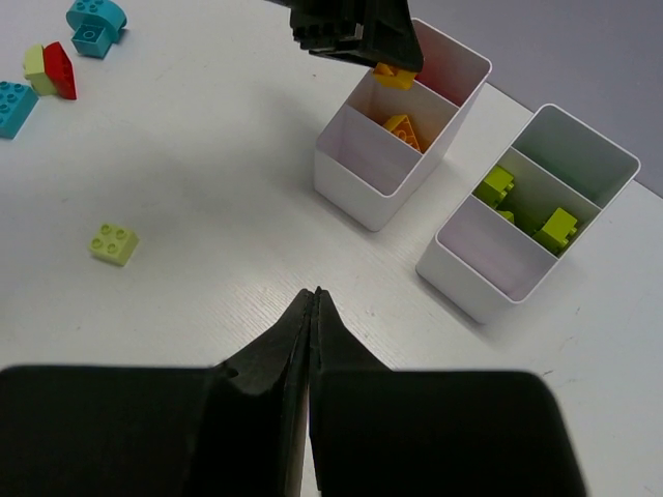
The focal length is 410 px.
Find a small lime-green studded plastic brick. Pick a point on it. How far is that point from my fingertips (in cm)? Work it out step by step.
Where the fingertips would meet: at (314, 299), depth ~ 14.9 cm
Small lime-green studded plastic brick: at (114, 243), depth ~ 38.5 cm
Forward = object depth - fingertip depth = 38.5 - 14.9 = 23.6 cm
Right of the fingertips ~ -20.1 cm
Down from the fingertips ~ -2.7 cm
Straight-line distance = sqrt(forward**2 + right**2 + down**2) = sqrt(23.6**2 + (-20.1)**2 + (-2.7)**2) = 31.1 cm
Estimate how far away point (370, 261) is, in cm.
42.4
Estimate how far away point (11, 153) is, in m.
0.443
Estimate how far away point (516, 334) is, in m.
0.403
